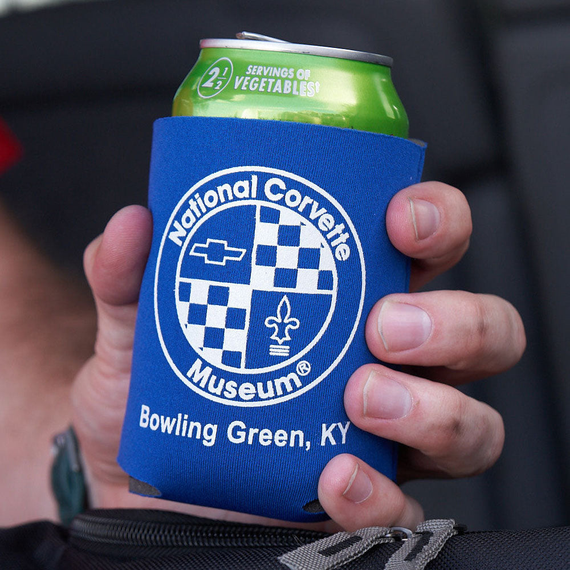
1. Width across the circular logo, please.
A. 12.7 centimeters B. 6.3 centimeters C. 3.1 centimeters
B.
2. Width across the green beverage can near (265, 275), please.
A. 14.2 centimeters B. 29.3 centimeters C. 60.6 centimeters D. 6.9 centimeters
D.
3. Say how far the green beverage can near (265, 275) is from the circular logo near (257, 286).
0.4 centimeters
4. Need the green beverage can near (265, 275)'s length.
A. 18.0 centimeters B. 12.6 centimeters C. 36.7 centimeters D. 25.7 centimeters
B.
